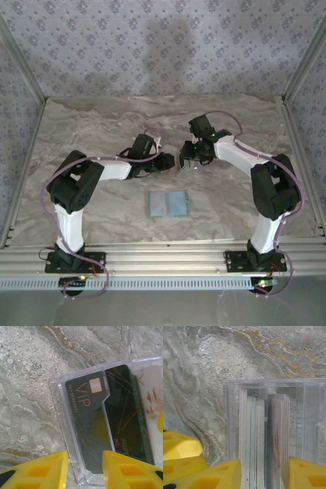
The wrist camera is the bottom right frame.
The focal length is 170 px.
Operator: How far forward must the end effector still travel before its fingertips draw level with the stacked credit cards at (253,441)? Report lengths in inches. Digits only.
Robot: 0.4
